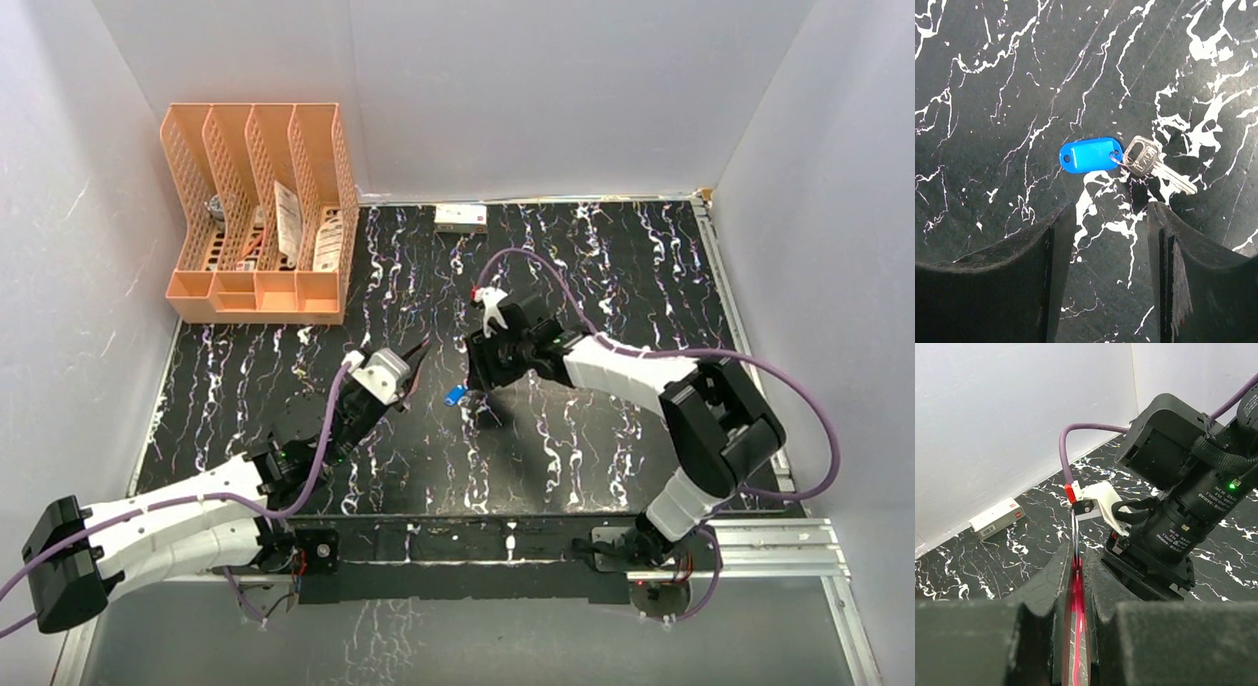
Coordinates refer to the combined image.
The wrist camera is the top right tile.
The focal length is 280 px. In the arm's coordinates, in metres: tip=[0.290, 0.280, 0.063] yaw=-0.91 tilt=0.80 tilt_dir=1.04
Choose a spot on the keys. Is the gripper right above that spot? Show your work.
Keys: pixel (1139, 157)
Where the gripper would land: (1136, 189)
Error right in the image ≈ 0.002 m
Error up in the image ≈ 0.022 m
Image right, in the arm's axes = (cos(yaw), sin(yaw)) = (cos(-0.91), sin(-0.91)) = (0.614, -0.790)
Image up, in the arm's axes = (-sin(yaw), cos(yaw)) = (0.790, 0.614)
Move = error right × image right + error up × image up = 0.002 × (0.614, -0.790) + 0.022 × (0.790, 0.614) = (0.019, 0.012) m
Goal = tip + move = (0.290, 0.280) + (0.019, 0.012) = (0.309, 0.292) m
Distance to move = √(0.019² + 0.012²) = 0.022 m
Lined up (within 0.02 m)? 0.022 ≥ 0.02, so no
